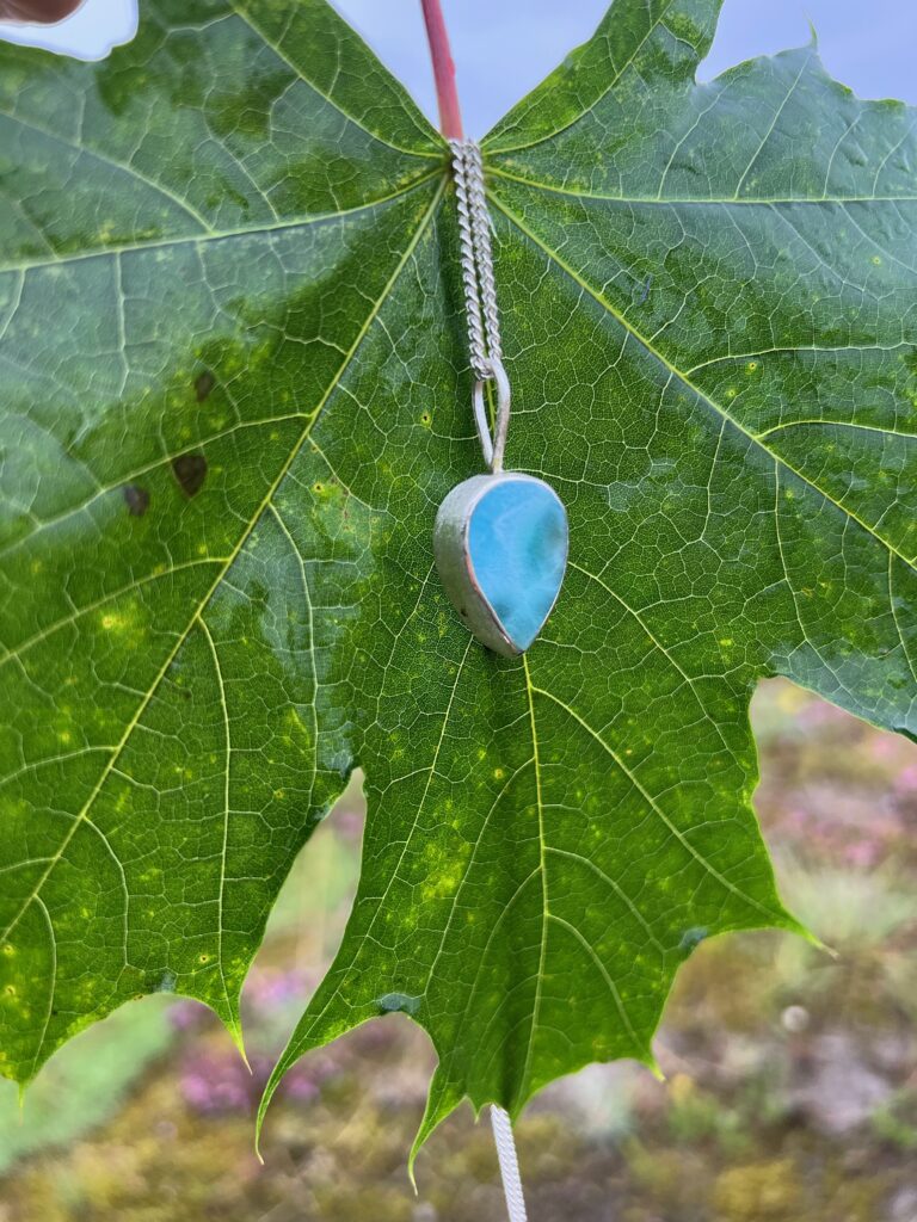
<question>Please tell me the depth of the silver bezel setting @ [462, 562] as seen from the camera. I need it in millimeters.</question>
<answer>The camera is 152 millimeters from the silver bezel setting @ [462, 562].</answer>
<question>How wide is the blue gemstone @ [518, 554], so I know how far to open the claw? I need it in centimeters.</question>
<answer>My estimate is 0.9 centimeters.</answer>
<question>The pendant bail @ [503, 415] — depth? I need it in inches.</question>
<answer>Depth: 6.1 inches.</answer>
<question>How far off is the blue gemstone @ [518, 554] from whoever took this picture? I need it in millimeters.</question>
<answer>I'd estimate 153 millimeters.</answer>
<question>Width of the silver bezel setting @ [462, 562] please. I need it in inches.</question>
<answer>I'd put it at 0.5 inches.</answer>
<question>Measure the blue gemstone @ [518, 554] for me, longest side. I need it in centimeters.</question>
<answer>It's 1.6 centimeters long.</answer>
